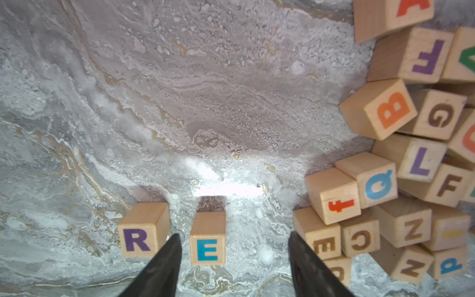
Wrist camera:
Q1. Side of the pale wooden letter block near (144, 226) with respect to the end effector: left or right?
A1. Left

Q2. From the tips of the fingers, how far forward along the approach axis is the pale wooden letter block near (144, 226)?
A2. 1.1in

